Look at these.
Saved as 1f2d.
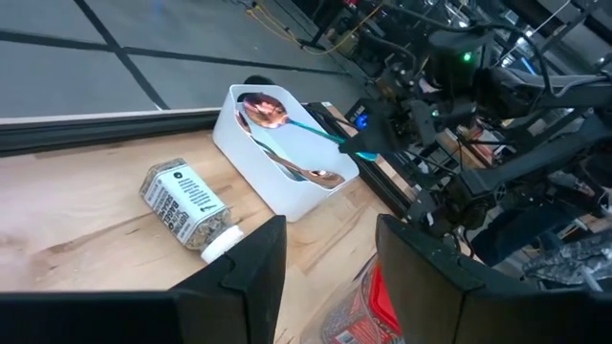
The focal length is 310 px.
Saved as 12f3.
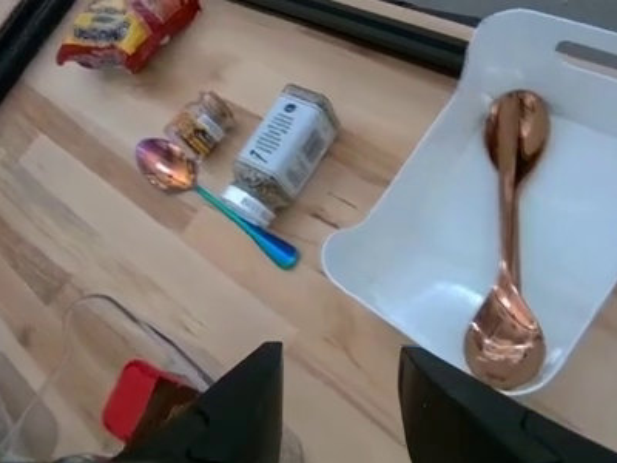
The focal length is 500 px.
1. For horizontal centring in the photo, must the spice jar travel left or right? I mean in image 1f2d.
Right.
